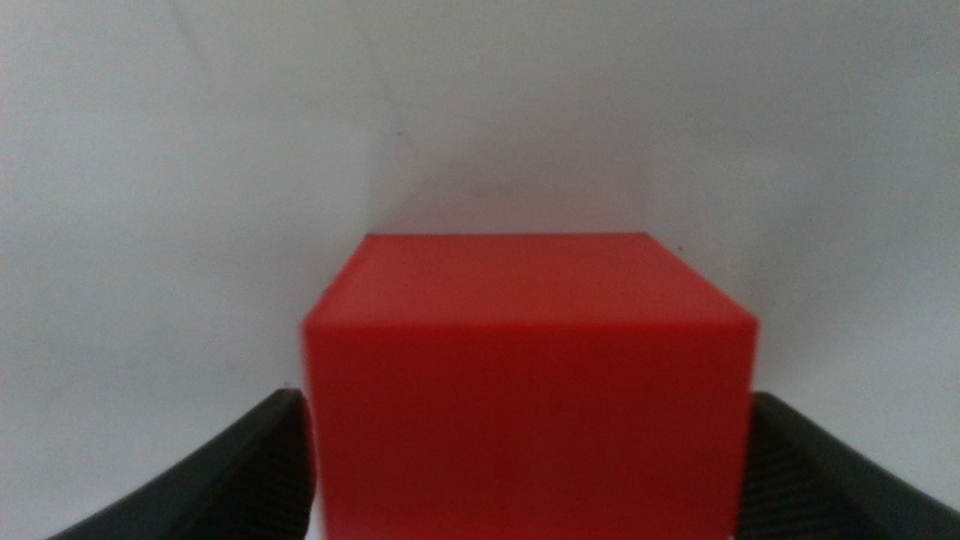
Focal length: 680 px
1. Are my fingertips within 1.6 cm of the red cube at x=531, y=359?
No.
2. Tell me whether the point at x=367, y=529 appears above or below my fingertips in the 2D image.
Below.
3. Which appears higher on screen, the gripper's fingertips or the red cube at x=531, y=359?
The red cube at x=531, y=359.
